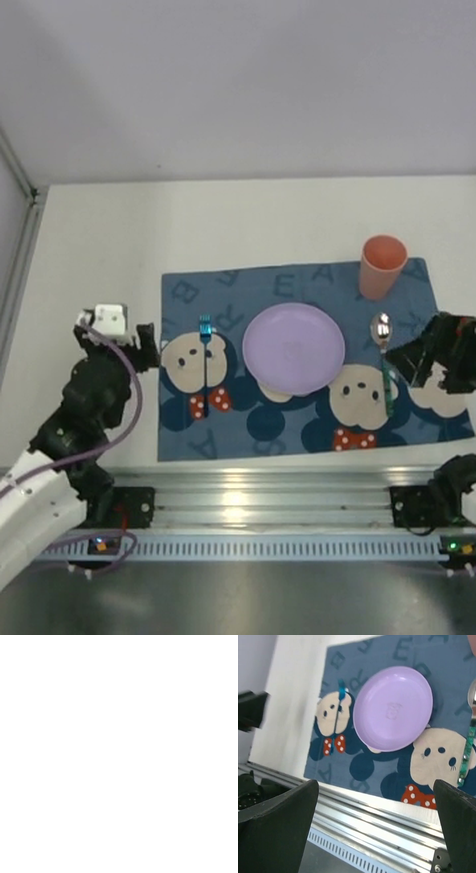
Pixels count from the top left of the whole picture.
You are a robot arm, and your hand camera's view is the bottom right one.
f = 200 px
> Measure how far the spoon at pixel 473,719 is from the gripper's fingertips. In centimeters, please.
30.3 centimeters
